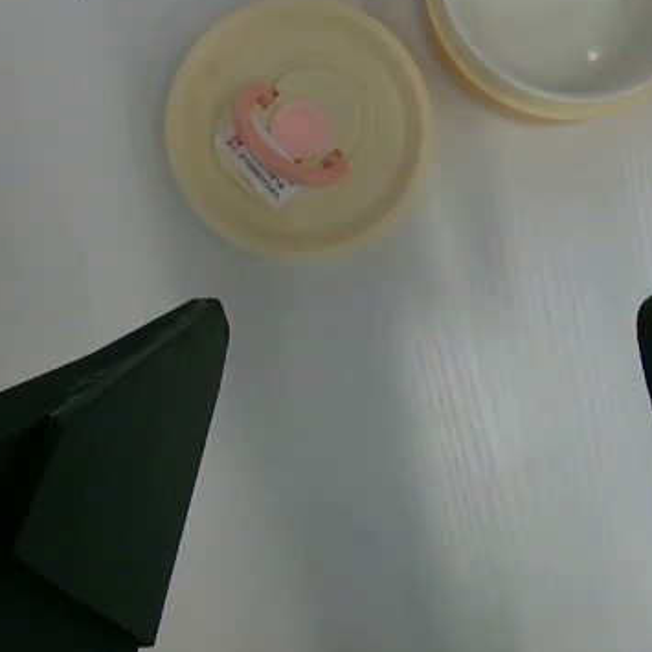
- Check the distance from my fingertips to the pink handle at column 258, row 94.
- 7.3 inches
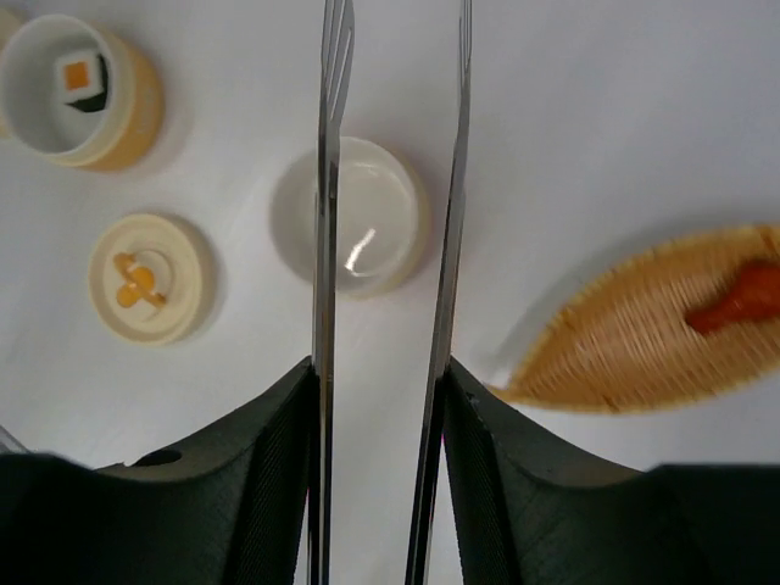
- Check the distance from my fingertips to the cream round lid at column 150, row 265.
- 12.9 inches
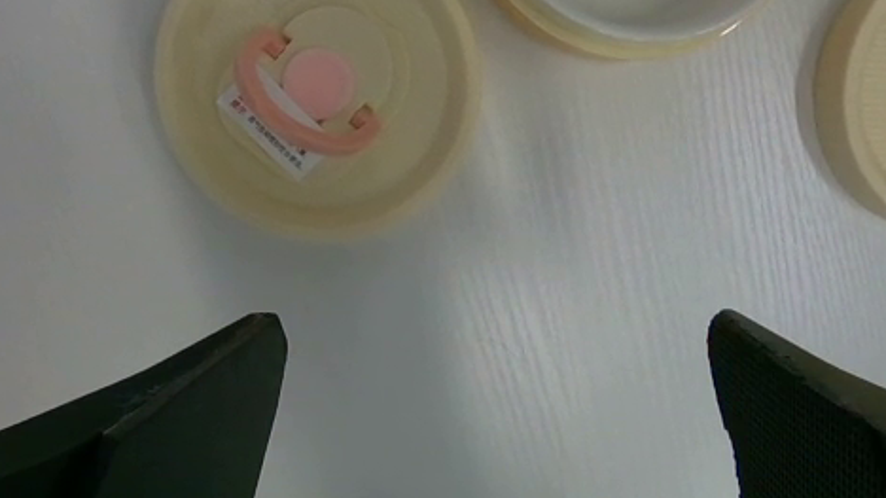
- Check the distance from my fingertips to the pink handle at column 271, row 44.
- 6.2 inches
